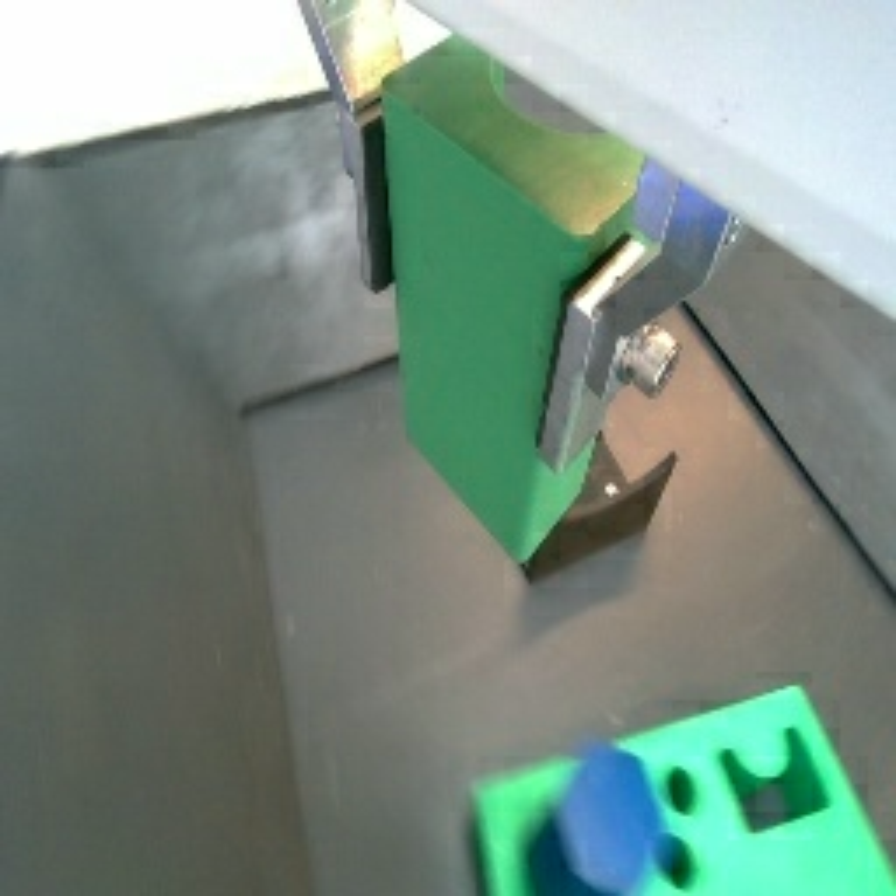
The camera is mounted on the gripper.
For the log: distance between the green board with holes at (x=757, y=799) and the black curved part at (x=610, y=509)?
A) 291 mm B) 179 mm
B) 179 mm
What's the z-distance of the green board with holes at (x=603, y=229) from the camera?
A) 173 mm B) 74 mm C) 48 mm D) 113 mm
D) 113 mm
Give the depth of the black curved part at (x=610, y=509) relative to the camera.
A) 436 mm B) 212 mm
A) 436 mm
